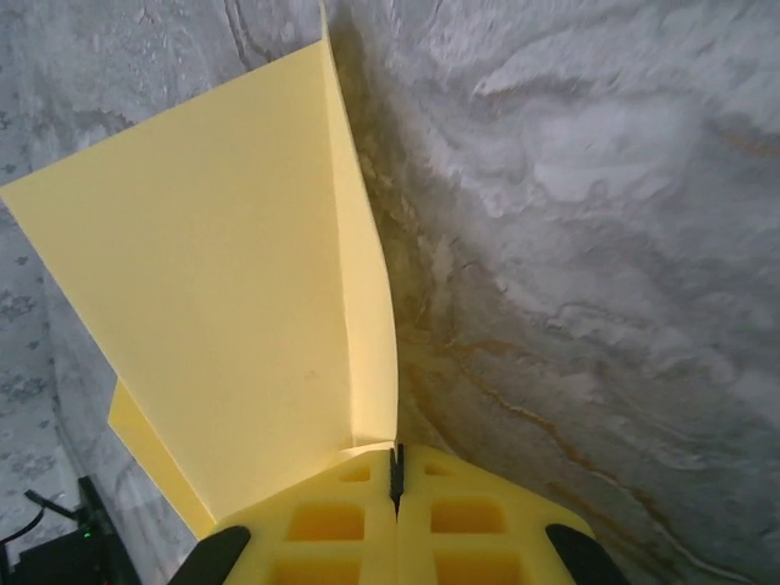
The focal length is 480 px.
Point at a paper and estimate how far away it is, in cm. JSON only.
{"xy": [207, 238], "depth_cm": 11.1}
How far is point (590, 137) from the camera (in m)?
0.073
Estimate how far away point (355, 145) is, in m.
0.114
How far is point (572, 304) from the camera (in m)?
0.079
